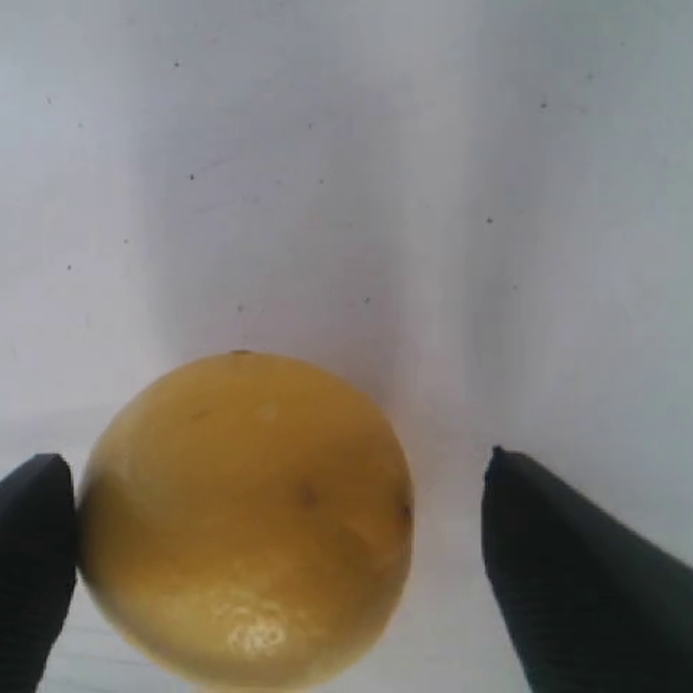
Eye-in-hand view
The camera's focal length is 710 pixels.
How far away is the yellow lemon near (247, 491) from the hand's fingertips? 20 millimetres
